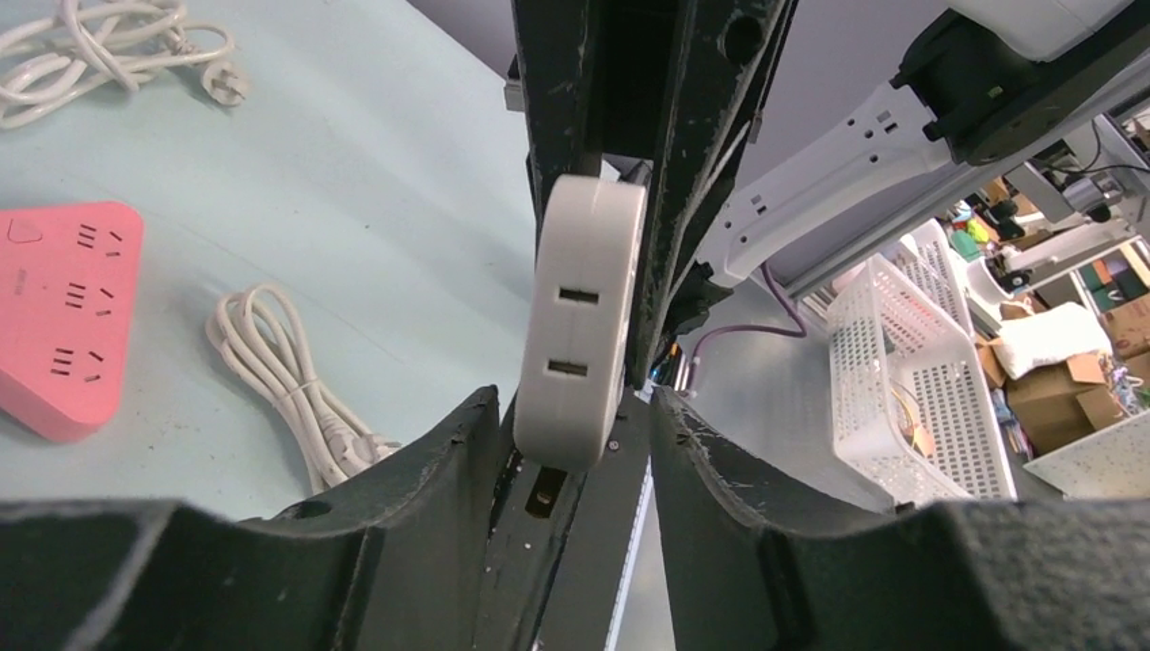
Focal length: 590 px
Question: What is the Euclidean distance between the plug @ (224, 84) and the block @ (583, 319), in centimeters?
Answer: 51.5 centimeters

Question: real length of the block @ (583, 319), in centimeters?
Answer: 5.4 centimeters

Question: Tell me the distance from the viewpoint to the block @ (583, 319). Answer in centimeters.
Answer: 10.2 centimeters

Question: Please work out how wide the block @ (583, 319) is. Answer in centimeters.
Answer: 1.7 centimeters

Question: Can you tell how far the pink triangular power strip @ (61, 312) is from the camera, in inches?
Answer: 12.6 inches

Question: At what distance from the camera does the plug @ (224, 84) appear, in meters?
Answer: 0.476 meters

